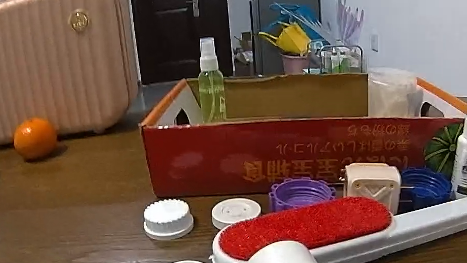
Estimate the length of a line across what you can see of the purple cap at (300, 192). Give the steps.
Physical size ≈ 5.3 cm
Endpoints: (268, 198), (330, 187)
Size in pixels = sqrt((330 - 268)^2 + (198 - 187)^2) = 63 px
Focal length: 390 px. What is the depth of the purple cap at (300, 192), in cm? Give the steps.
Depth = focal length * physical size / size in pixels = 390 * 5.3 / 63 = 32.8 cm
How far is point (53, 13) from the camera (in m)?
0.475
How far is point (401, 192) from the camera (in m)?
0.300
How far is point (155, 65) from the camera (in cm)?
467.2
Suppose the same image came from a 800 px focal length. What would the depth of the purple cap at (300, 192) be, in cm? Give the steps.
Depth = focal length * physical size / size in pixels = 800 * 5.3 / 63 = 67.3 cm
